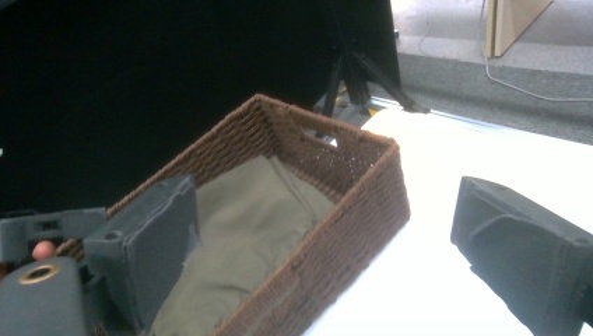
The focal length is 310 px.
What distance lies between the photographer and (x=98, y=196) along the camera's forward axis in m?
0.992

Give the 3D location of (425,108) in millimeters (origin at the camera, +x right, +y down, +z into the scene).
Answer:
(601, -275, 1403)

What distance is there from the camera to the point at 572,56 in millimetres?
1325

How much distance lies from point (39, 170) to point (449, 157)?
1057mm

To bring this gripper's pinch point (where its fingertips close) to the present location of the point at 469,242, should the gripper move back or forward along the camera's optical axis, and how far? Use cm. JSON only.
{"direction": "back", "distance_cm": 3.1}

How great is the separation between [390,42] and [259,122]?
1030 millimetres

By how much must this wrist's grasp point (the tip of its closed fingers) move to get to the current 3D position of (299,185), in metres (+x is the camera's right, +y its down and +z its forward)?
(-0.003, 0.018, 0.318)

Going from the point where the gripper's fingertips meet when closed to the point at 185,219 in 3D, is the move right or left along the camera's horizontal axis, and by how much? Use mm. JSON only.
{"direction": "left", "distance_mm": 37}

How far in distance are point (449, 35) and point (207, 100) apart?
4.899 ft

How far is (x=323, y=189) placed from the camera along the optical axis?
43.7 cm

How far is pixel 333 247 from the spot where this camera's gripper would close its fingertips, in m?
0.187

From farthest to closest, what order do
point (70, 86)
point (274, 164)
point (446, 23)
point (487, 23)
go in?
point (446, 23), point (487, 23), point (70, 86), point (274, 164)

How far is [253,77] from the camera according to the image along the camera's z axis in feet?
4.039

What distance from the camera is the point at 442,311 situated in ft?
0.940

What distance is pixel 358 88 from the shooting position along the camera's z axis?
1.534 metres

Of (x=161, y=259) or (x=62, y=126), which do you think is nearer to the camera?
(x=161, y=259)

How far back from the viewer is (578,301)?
0.059 meters

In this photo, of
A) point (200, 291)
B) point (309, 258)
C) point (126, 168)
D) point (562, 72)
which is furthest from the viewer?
point (562, 72)

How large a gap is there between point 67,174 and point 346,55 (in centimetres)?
118.2

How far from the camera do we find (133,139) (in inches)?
39.85

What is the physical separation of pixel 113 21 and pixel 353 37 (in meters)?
0.932

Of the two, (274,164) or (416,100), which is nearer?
(274,164)

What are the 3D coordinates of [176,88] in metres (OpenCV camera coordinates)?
(-0.412, -0.273, 1.050)

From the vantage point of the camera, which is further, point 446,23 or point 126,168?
point 446,23

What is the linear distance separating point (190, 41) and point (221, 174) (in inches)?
28.88

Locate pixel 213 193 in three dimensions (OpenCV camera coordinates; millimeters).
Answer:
(-126, 40, 464)

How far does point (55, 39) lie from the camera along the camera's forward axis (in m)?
0.808
